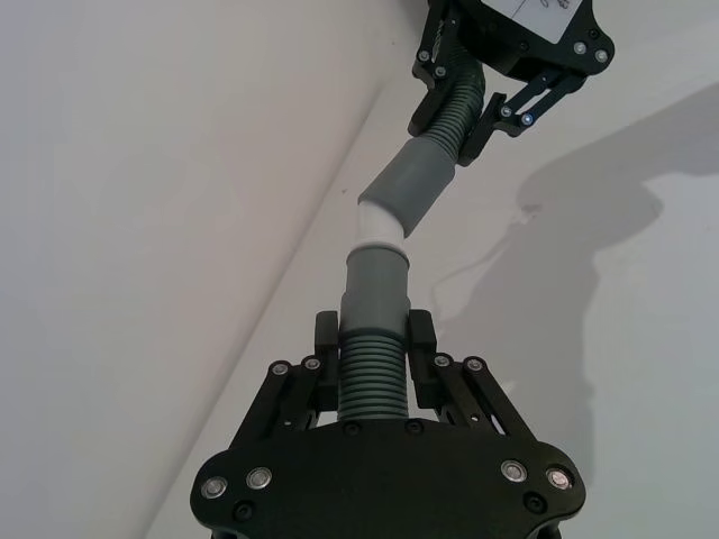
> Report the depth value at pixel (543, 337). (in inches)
11.5in, roughly.
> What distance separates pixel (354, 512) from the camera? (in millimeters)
Estimated at 90mm.
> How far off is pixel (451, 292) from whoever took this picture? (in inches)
That's 14.0in.
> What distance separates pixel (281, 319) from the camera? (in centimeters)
That's 42.8cm.
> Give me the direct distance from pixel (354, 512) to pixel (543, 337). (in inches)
~9.3in
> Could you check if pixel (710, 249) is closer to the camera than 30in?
yes
